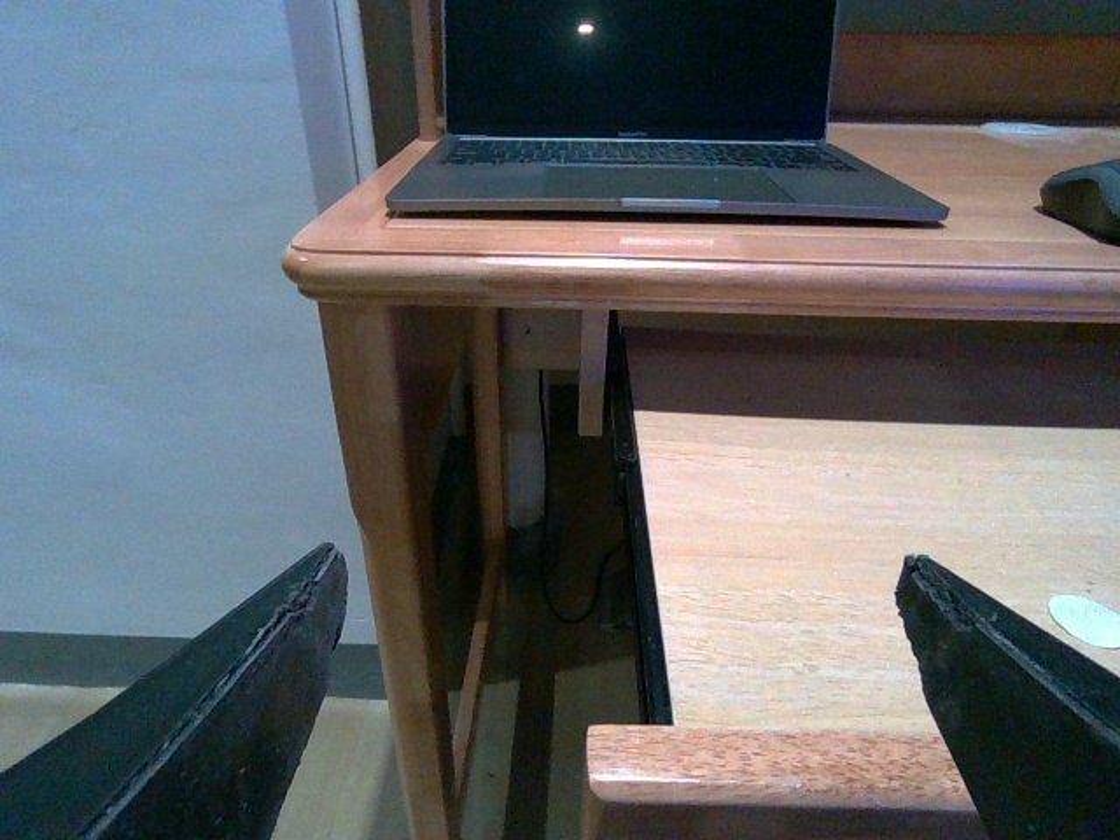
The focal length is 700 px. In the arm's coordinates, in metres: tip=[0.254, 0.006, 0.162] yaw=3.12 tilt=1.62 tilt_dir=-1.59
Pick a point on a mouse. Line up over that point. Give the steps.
Mouse: at (1085, 193)
Where the gripper would land: below the picture
Error right in the picture ≈ 0.270 m
Error up in the picture ≈ 0.303 m
Picture right, in the arm's axes = (cos(yaw), sin(yaw)) = (cos(3.12), sin(3.12)) = (-1.000, 0.022)
Picture up, in the arm's axes = (-sin(yaw), cos(yaw)) = (-0.022, -1.000)
Move = error right · picture right + error up · picture up = 0.270 · (-1.000, 0.022) + 0.303 · (-0.022, -1.000) = (-0.277, -0.297) m
Goal = tip + move = (0.254, 0.006) + (-0.277, -0.297) = (-0.023, -0.291) m
Distance to move = √((-0.277)² + (-0.297)²) = 0.406 m
Lined up before the move (within 0.02 m)? 0.406 ≥ 0.02, so no
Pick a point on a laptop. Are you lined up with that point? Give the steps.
Laptop: at (639, 167)
Where the gripper would land: below the picture
Error right in the picture ≈ 0.042 m
Error up in the picture ≈ 0.387 m
Picture right, in the arm's axes = (cos(yaw), sin(yaw)) = (cos(3.12), sin(3.12)) = (-1.000, 0.022)
Picture up, in the arm's axes = (-sin(yaw), cos(yaw)) = (-0.022, -1.000)
Move = error right · picture right + error up · picture up = 0.042 · (-1.000, 0.022) + 0.387 · (-0.022, -1.000) = (-0.051, -0.386) m
Goal = tip + move = (0.254, 0.006) + (-0.051, -0.386) = (0.203, -0.380) m
Distance to move = √((-0.051)² + (-0.386)²) = 0.389 m
Lined up (within 0.02 m)? 0.389 ≥ 0.02, so no
